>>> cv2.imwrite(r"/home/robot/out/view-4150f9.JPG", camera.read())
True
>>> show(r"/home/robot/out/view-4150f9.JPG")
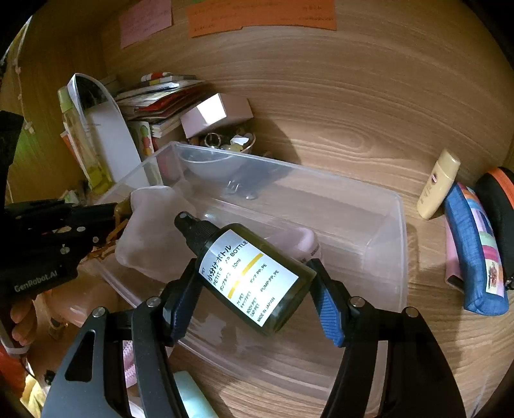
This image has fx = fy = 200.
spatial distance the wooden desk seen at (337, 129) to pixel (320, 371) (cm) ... 27.3
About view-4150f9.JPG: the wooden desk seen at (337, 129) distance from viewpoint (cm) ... 23.4
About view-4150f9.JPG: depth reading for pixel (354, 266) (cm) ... 17.6
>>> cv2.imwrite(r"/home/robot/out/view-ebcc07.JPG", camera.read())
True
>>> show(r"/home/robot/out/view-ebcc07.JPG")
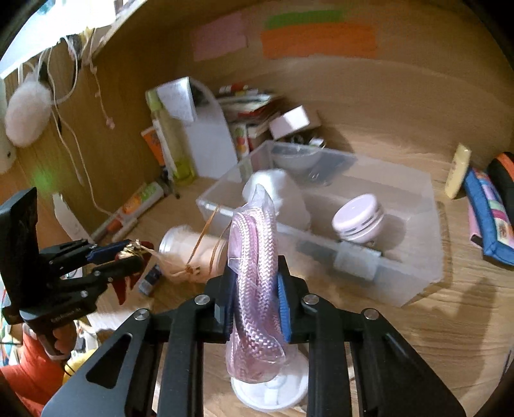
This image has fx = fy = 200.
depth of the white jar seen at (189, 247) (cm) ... 19.2
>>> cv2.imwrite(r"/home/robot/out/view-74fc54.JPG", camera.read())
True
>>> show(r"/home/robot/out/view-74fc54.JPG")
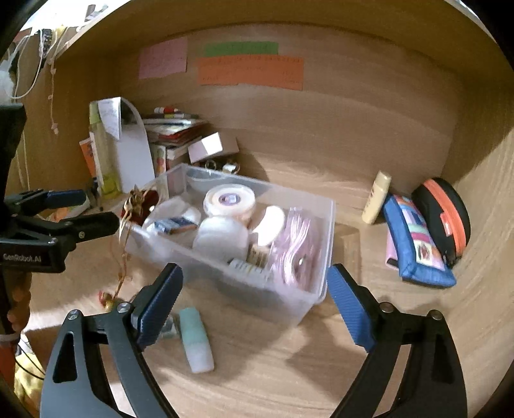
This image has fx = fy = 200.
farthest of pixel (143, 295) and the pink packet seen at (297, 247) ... pink packet seen at (297, 247)
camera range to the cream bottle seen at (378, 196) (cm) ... 29.6
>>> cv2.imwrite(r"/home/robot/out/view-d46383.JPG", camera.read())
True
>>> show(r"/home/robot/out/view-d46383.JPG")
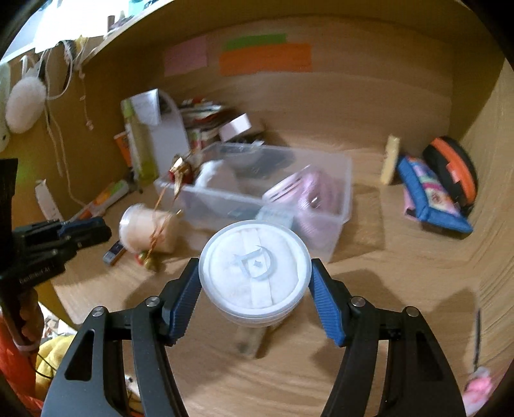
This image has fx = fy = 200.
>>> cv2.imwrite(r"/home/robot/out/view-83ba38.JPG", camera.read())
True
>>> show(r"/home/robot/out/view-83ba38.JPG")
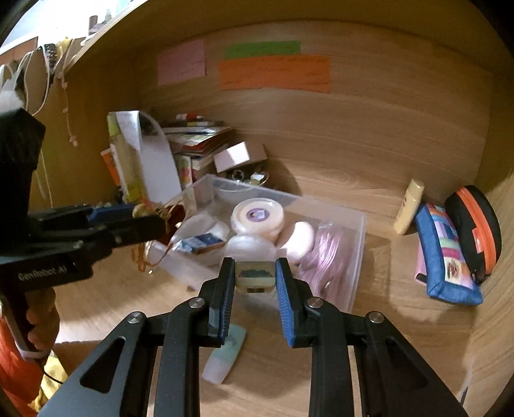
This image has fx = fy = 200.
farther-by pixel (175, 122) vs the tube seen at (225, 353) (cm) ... 22.3
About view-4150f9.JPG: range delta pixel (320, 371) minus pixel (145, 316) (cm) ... 5.2
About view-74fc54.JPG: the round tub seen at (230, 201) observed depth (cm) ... 25.2
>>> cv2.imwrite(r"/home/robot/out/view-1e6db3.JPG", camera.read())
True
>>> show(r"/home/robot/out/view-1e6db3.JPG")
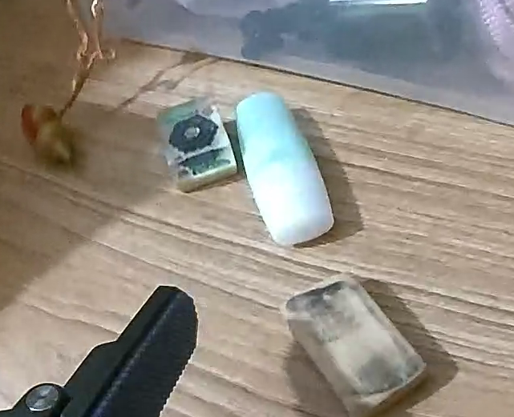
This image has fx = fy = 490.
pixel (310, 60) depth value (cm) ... 21.3
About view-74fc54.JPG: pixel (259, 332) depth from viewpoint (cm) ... 18.0
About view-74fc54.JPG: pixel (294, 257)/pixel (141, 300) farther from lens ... pixel (294, 257)
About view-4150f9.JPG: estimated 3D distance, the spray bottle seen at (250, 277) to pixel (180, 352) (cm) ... 11.9
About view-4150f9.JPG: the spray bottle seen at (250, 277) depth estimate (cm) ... 8.0
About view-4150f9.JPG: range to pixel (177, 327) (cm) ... 6.6
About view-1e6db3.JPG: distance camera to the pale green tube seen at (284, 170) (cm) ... 16.9
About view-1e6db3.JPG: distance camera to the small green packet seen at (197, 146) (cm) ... 18.7
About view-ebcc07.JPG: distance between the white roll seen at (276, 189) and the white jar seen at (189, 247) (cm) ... 10.5
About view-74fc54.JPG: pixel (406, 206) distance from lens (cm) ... 26.6
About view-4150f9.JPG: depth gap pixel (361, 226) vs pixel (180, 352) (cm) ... 4.7
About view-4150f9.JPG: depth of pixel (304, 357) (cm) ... 12.3
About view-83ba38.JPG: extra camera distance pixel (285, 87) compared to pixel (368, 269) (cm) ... 4.9
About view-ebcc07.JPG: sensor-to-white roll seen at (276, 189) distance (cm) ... 19.5
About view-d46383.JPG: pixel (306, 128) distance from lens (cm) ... 38.8
